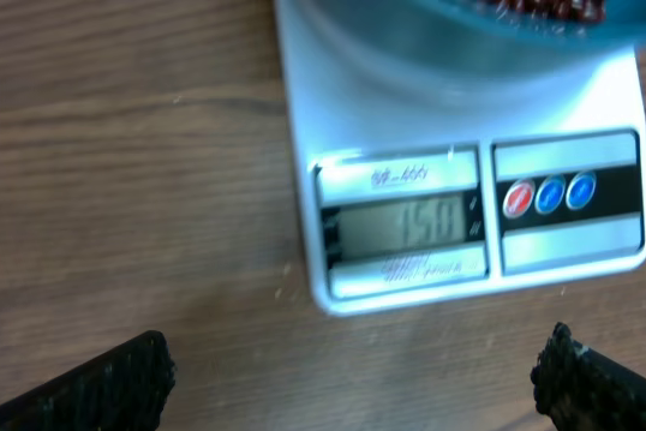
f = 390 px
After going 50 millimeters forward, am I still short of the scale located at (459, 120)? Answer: yes
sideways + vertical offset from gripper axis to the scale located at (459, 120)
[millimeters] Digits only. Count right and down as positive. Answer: (41, -37)
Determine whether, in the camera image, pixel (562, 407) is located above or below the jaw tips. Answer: below
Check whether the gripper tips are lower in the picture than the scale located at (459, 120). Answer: yes
